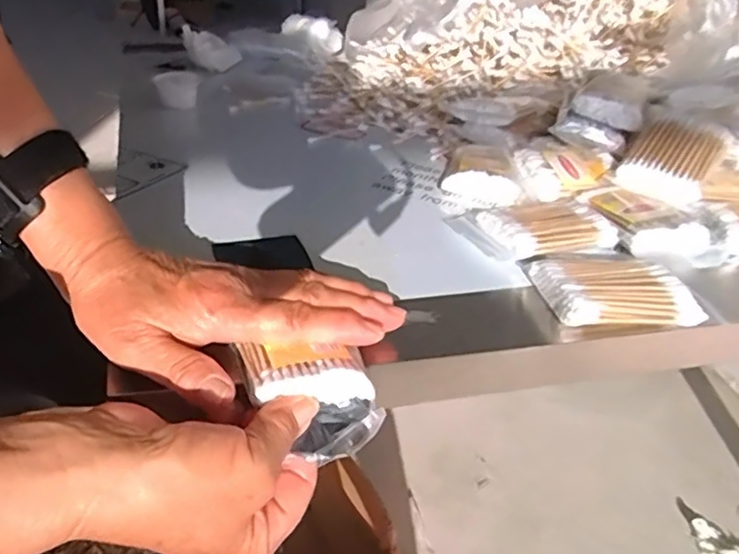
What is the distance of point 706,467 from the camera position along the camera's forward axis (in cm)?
91.9

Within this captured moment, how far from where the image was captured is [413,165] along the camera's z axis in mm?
555

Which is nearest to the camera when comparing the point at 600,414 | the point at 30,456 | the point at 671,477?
the point at 30,456

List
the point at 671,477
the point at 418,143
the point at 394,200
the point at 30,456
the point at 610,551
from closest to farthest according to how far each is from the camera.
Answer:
the point at 30,456
the point at 394,200
the point at 418,143
the point at 610,551
the point at 671,477

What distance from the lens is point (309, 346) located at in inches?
11.88

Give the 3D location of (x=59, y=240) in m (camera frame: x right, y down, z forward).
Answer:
(-0.152, -0.018, 0.292)

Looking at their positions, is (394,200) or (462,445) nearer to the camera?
(394,200)

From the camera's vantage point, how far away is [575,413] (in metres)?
0.999

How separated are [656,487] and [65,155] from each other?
86.5 centimetres

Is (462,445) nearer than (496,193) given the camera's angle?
No

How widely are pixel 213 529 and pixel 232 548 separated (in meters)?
0.016

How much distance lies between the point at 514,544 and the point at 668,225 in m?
0.493

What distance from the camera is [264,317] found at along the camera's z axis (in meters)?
0.291

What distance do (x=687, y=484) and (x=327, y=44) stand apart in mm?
772

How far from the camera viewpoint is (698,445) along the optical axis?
955 mm

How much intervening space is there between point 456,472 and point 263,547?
65.6 cm

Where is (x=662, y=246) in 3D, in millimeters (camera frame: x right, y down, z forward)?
(188, -18, 435)

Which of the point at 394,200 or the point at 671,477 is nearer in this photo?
the point at 394,200

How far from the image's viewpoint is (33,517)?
7.08 inches

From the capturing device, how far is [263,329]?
29.1 centimetres

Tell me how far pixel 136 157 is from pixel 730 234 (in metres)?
0.455

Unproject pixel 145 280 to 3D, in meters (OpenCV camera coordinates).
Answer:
(-0.109, 0.002, 0.292)

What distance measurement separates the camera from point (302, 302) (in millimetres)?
306
